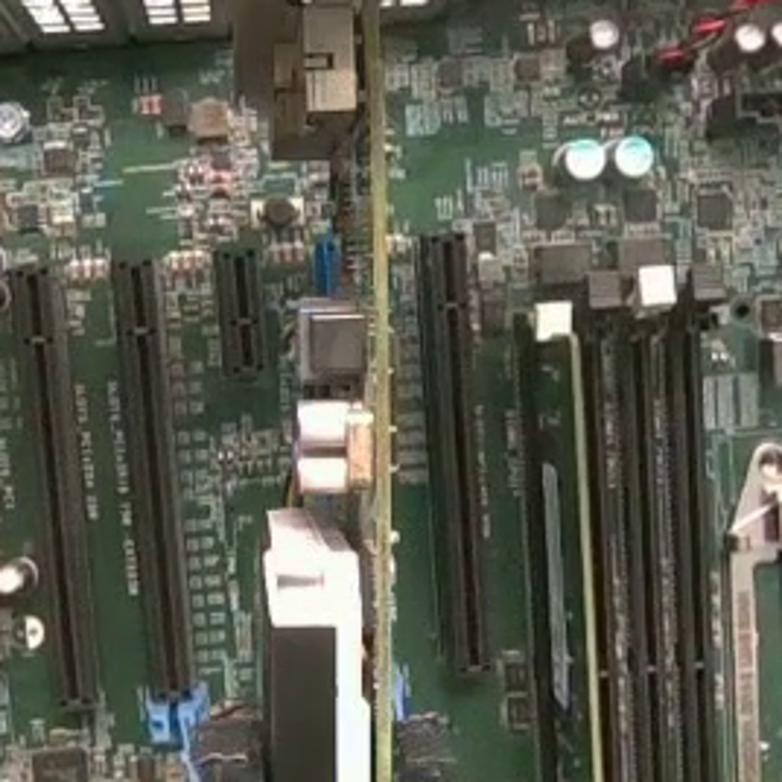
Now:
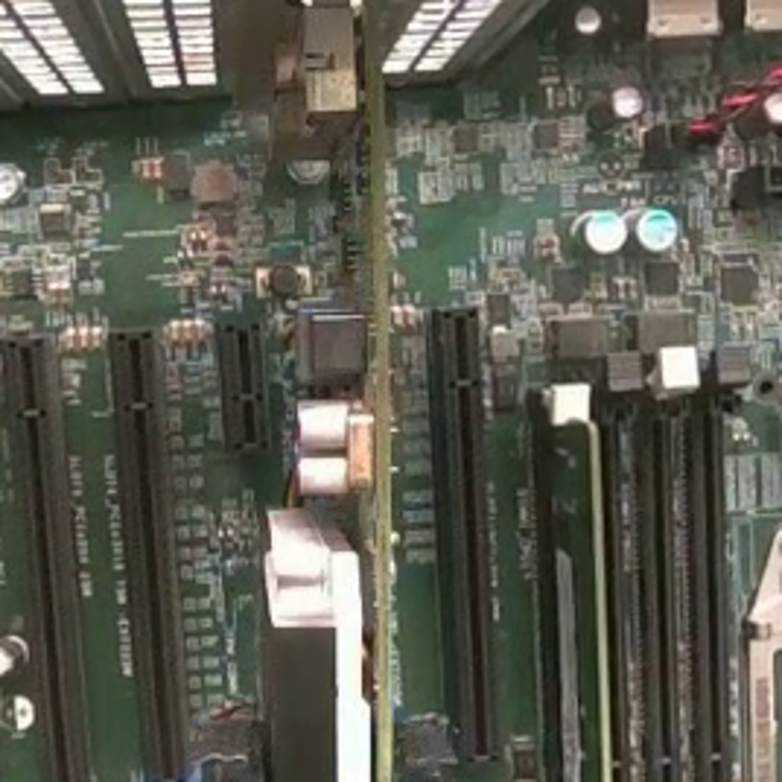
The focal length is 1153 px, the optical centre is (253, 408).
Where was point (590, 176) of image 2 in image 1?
[570, 108]
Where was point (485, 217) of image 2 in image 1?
[470, 148]
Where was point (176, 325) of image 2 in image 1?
[176, 256]
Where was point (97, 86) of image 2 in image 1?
[98, 21]
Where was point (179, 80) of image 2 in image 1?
[176, 15]
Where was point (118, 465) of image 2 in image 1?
[121, 390]
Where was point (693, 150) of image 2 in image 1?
[667, 79]
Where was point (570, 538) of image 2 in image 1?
[555, 450]
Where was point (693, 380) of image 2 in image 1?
[670, 297]
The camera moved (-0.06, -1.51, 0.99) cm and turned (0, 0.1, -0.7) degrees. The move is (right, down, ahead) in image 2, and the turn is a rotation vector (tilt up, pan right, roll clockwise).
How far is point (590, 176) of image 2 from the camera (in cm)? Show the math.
Match in image 1: (570, 108)
Lens distortion: small
Without the rotation = (570, 108) rotated by (0, -0.1, 0.7) degrees = (571, 112)
Disparity in y = 112 - 176 = -64 px
Pixels from centre = 112 - 408 = -296 px
Depth = (focal length * move down - pixels from centre * move ahead) / disparity = (1153 * (-1.51) - (-296) * 0.99) / (-64) = (-1741.03 - (-293.04)) / (-64) = -1447.99 / (-64) = 22.6 cm
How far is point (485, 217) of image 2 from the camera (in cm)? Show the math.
Match in image 1: (470, 148)
Lens distortion: small
Without the rotation = (470, 148) rotated by (0, -0.1, 0.7) degrees = (471, 151)
Disparity in y = 151 - 217 = -66 px
Pixels from centre = 151 - 408 = -257 px
Depth = (focal length * move down - pixels from centre * move ahead) / disparity = (1153 * (-1.51) - (-257) * 0.99) / (-66) = (-1741.03 - (-254.43)) / (-66) = -1486.6 / (-66) = 22.5 cm
